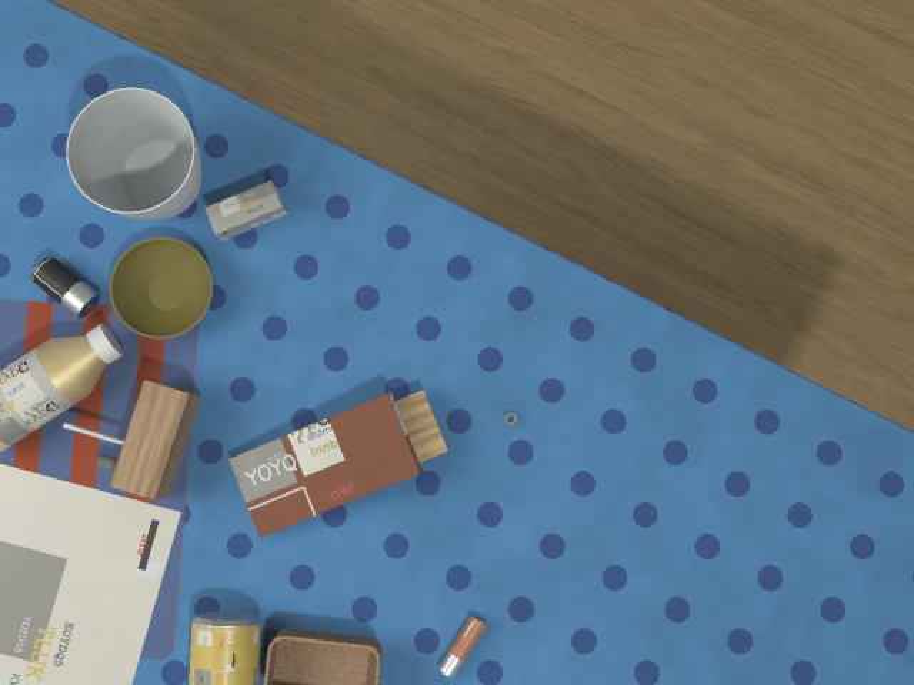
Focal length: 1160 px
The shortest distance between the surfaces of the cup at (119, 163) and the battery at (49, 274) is 0.066 m.
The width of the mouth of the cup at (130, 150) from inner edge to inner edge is 0.093 m.
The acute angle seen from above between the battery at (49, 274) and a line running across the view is 39 deg.
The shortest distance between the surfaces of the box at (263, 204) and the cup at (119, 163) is 0.012 m.
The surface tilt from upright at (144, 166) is 90 deg.
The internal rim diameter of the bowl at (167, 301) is 0.078 m.
